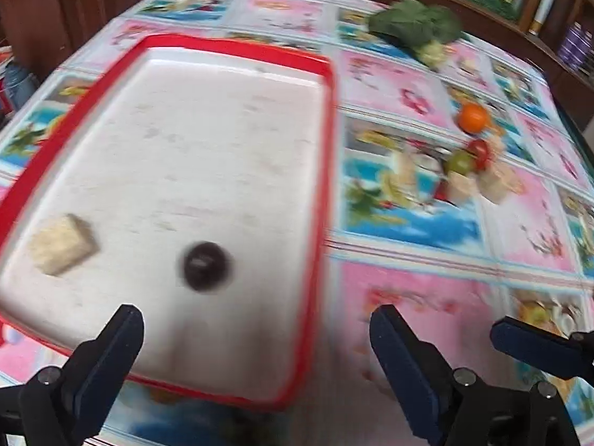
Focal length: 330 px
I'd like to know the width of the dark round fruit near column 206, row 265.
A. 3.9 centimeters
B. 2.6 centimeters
B

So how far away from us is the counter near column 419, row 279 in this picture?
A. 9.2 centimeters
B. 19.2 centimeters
B

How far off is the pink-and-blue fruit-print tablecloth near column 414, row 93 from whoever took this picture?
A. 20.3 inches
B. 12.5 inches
B

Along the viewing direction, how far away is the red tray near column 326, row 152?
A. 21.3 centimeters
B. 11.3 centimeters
A

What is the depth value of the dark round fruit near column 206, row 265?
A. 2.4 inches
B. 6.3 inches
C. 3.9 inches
B

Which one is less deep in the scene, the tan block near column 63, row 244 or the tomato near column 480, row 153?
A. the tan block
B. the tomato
A

